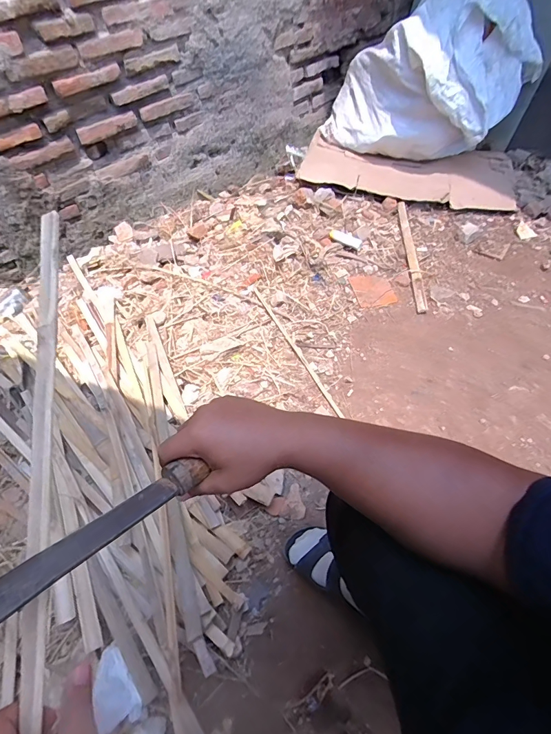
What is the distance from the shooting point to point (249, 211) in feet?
5.060

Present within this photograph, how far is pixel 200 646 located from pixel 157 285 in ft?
3.311

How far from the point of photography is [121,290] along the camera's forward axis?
1.259 meters

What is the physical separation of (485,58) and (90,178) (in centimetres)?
146.8

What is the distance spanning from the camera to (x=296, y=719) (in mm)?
640

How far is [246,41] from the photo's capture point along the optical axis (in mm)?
1435

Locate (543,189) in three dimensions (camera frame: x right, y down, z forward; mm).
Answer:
(1078, -715, 1543)

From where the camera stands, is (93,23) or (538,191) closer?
(93,23)

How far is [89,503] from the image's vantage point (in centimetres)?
82.7

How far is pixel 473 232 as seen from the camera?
1.417 meters

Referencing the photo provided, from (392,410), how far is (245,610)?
566 millimetres

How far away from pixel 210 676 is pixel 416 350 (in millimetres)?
890

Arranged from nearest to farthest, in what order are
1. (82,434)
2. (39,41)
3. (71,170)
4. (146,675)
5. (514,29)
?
(146,675) → (82,434) → (39,41) → (71,170) → (514,29)

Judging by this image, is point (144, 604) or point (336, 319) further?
point (336, 319)

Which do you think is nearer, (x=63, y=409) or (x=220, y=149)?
(x=63, y=409)

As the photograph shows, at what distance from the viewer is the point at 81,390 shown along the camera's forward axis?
3.371 ft

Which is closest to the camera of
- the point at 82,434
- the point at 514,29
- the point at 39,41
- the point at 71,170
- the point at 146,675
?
the point at 146,675

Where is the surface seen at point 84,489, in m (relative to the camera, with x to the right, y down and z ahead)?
(-0.421, 0.271, 0.844)

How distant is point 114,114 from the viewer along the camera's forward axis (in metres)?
1.310

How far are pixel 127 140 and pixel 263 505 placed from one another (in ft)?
4.364

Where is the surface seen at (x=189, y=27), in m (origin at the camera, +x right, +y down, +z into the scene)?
(-0.290, -1.149, 1.297)

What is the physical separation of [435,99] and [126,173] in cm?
117.2

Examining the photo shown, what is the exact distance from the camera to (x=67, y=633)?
0.732 metres
